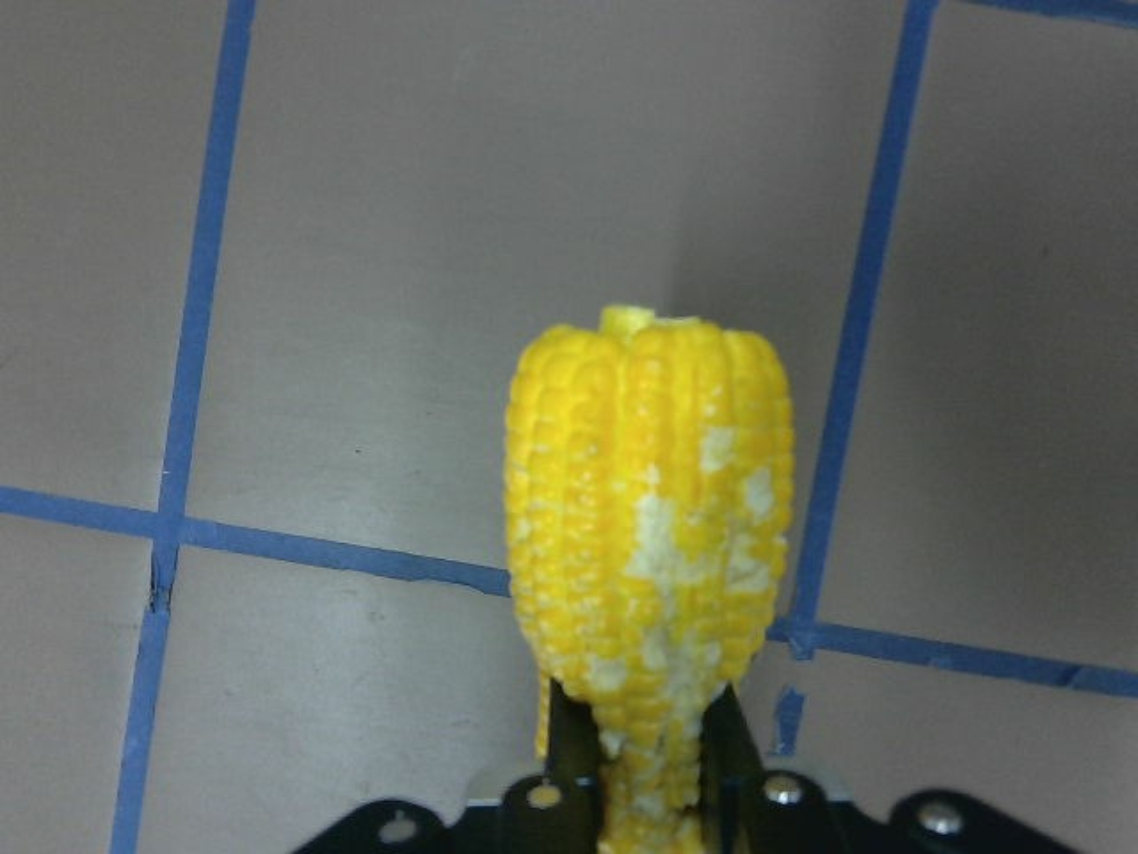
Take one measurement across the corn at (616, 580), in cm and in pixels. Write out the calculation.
Real span: about 4.4 cm
Edges: (511, 580), (776, 580)
Apparent span = 776 - 511 = 265 px
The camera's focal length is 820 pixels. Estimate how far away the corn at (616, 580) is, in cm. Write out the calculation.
Depth = focal length * real span / apparent span = 820 * 4.4 / 265 = 13.6 cm
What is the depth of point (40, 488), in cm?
30.6
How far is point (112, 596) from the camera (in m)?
0.31
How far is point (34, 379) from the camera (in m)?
0.30
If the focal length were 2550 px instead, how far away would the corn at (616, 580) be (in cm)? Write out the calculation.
Depth = focal length * real span / apparent span = 2550 * 4.4 / 265 = 42.3 cm
